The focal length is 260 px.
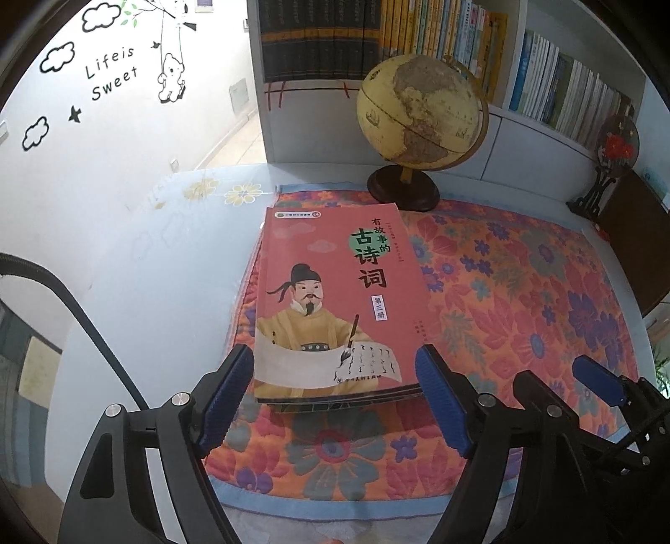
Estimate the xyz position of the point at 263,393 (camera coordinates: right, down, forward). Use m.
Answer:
(-0.054, 0.091, 0.184)

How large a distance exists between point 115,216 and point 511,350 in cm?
170.7

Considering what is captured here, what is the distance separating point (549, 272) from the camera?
331mm

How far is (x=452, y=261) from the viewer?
1.118 ft

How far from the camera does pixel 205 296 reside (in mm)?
319

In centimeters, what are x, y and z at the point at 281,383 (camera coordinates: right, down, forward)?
(-4.1, 8.4, 19.1)

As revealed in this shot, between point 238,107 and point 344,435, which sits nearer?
point 344,435

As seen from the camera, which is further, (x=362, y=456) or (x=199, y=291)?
(x=199, y=291)

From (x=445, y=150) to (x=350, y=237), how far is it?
18.5cm

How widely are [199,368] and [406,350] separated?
227mm

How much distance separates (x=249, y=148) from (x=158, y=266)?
7.545ft

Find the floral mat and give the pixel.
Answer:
(523, 301)

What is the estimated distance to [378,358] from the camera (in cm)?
20.5

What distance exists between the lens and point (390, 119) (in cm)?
28.0

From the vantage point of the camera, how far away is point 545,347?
0.256 m

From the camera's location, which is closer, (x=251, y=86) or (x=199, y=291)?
(x=199, y=291)

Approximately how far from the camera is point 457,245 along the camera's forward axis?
1.175ft

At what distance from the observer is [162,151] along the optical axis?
135.4 centimetres
